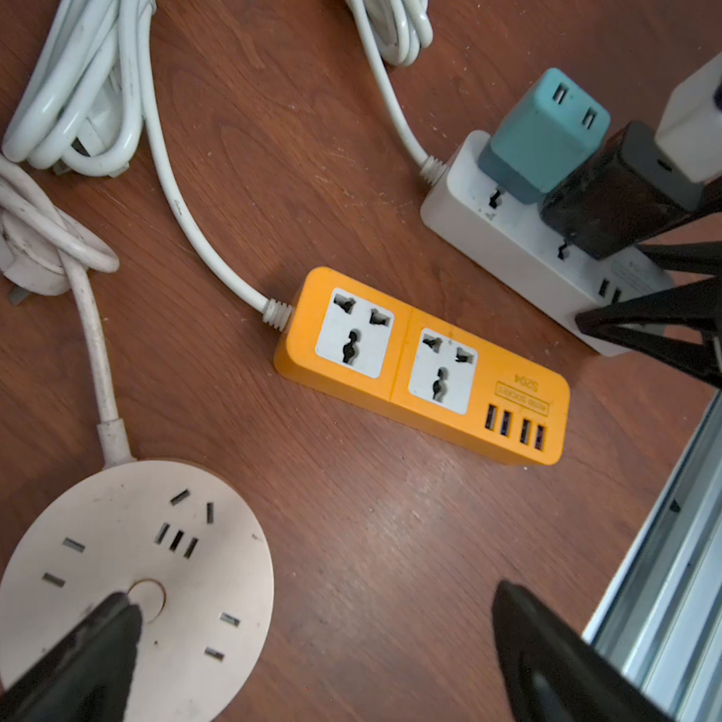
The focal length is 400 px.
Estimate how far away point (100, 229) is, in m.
0.20
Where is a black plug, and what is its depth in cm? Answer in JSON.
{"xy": [614, 194], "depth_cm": 20.0}
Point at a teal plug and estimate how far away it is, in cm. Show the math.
Position in the image: (541, 133)
Endpoints: (510, 111), (576, 168)
Span in pixels = sqrt((576 - 510)^2 + (168 - 111)^2) = 87 px
Physical span ≈ 4.2 cm
Distance = focal length * physical span / span in pixels = 400 * 4.2 / 87 = 19.3 cm
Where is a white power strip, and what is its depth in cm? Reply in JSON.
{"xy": [502, 245], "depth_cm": 23.2}
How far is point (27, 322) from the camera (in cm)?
18.5
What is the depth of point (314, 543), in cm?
20.5
